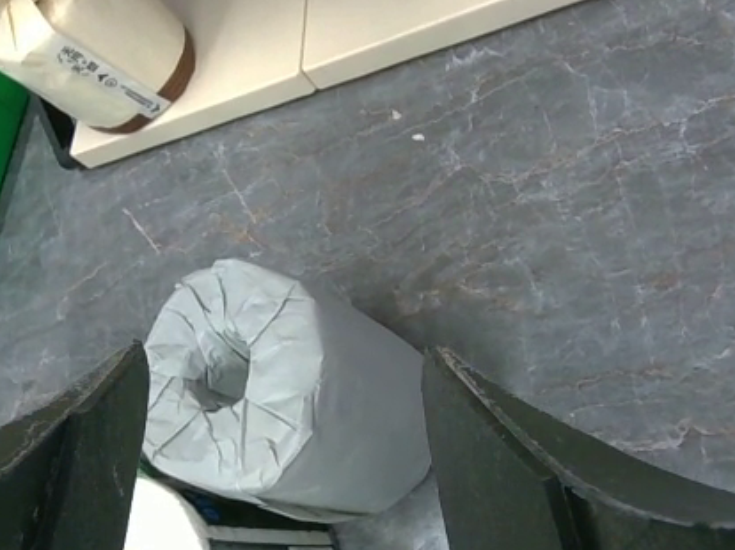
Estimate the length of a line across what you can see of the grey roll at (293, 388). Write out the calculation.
Real size ~ 9.0 cm
Edge pixels: (253, 502), (327, 293)
Size in the image = sqrt((327 - 253)**2 + (502 - 293)**2) = 222 px
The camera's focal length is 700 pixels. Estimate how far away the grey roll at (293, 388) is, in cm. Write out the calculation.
Depth = focal length * real size / size in the image = 700 * 9.0 / 222 = 28.4 cm
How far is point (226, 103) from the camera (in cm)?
49.6
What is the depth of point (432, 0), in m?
0.417
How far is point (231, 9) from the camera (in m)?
0.526
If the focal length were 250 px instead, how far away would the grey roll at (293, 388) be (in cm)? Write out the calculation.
Depth = focal length * real size / size in the image = 250 * 9.0 / 222 = 10.1 cm
